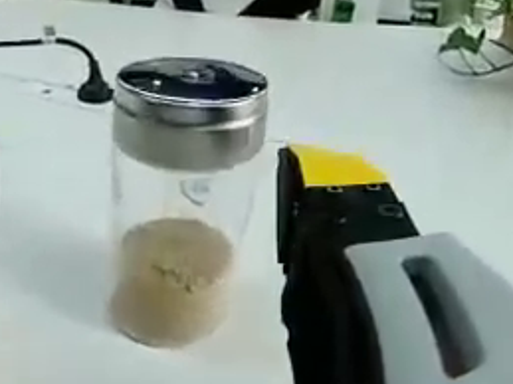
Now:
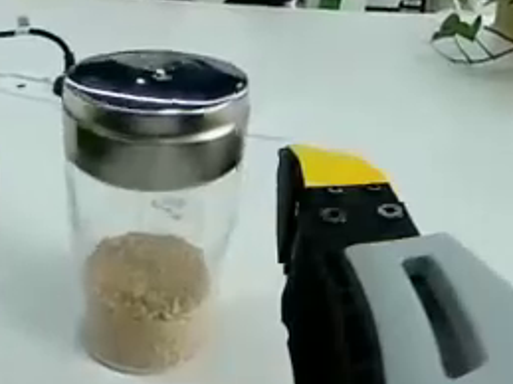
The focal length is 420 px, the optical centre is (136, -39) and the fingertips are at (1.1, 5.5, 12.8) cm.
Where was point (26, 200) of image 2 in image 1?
[49, 195]
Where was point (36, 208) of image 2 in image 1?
[61, 203]
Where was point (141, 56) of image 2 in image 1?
[172, 62]
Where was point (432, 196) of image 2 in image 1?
[434, 201]
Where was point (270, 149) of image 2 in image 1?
[273, 149]
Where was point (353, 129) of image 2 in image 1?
[359, 135]
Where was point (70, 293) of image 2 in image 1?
[102, 273]
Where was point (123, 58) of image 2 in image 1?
[159, 64]
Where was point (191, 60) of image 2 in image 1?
[218, 65]
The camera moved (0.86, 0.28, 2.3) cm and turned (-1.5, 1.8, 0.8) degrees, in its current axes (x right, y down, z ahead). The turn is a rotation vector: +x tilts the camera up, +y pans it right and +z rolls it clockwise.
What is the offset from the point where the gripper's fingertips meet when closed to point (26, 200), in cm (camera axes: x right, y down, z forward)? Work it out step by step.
Match in image 1: (49, 195)
Lens distortion: too large to triangulate
Depth ≈ 22.1 cm
Right of the camera ≈ -6.7 cm
Down from the camera ≈ 14.7 cm
Offset = (right, down, depth) - fingertips = (-6.7, 14.7, 22.1) - (1.1, 5.5, 12.8) = (-7.8, 9.2, 9.3) cm
Is that point where the fingertips would close? no
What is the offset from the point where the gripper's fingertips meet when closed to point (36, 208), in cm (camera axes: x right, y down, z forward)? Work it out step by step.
Match in image 1: (61, 203)
Lens distortion: too large to triangulate
Depth ≈ 21.4 cm
Right of the camera ≈ -5.9 cm
Down from the camera ≈ 14.7 cm
Offset = (right, down, depth) - fingertips = (-5.9, 14.7, 21.4) - (1.1, 5.5, 12.8) = (-7.0, 9.2, 8.6) cm
Is that point where the fingertips would close? no
